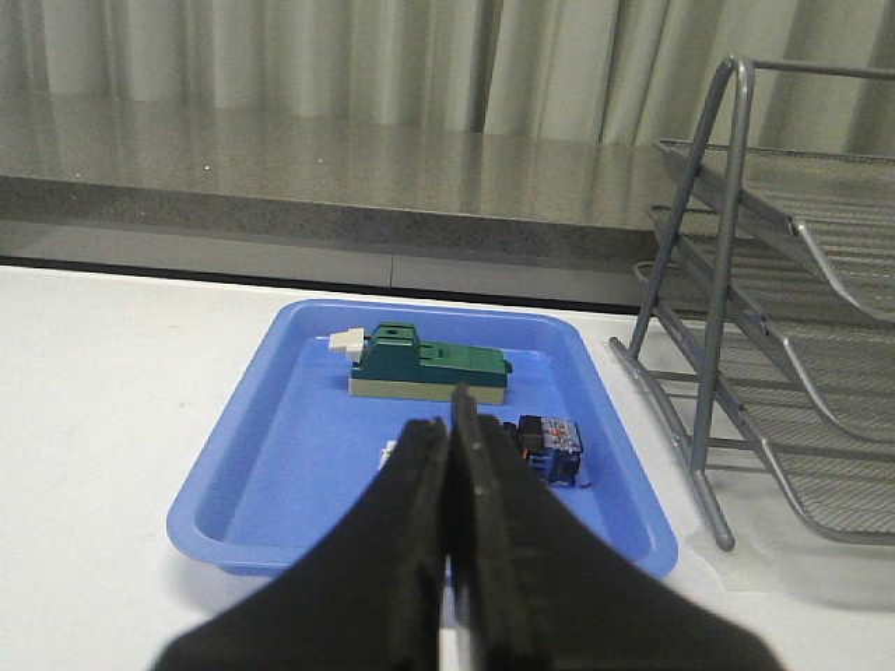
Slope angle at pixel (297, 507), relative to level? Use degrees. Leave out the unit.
1
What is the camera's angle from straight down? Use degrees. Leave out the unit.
65
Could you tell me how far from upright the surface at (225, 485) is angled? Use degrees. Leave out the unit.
27
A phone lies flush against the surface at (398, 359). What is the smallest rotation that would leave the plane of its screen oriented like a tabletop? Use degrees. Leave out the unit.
87
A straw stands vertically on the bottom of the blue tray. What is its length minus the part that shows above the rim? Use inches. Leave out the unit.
1.2
